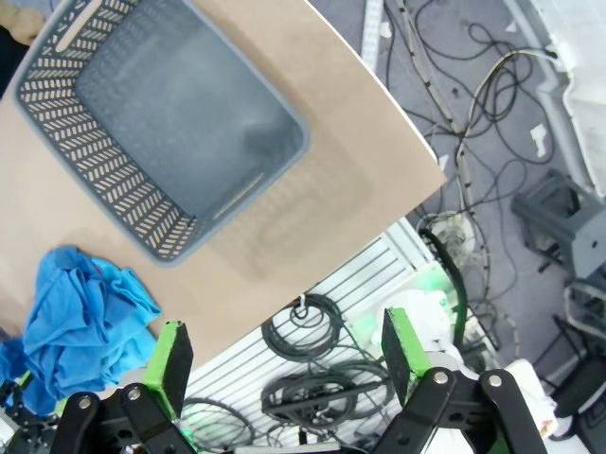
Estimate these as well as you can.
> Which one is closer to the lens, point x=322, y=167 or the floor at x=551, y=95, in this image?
Point x=322, y=167.
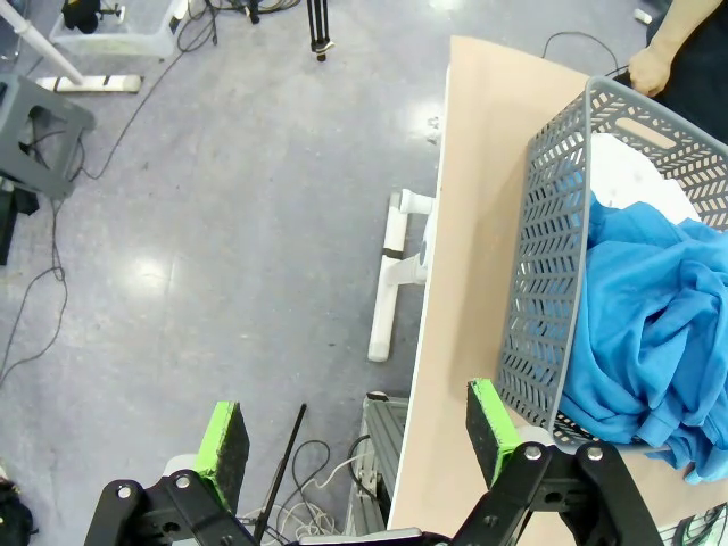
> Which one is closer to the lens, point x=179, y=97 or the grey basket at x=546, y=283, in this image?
The grey basket at x=546, y=283.
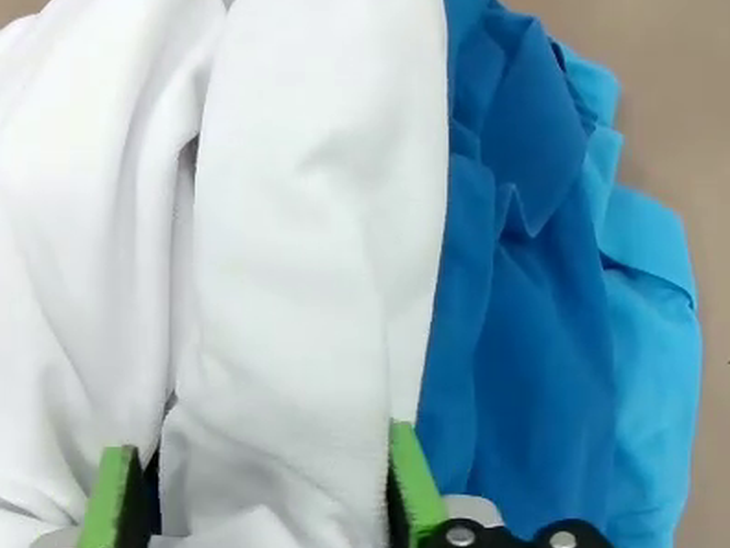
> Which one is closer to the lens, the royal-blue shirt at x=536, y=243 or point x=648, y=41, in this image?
The royal-blue shirt at x=536, y=243.
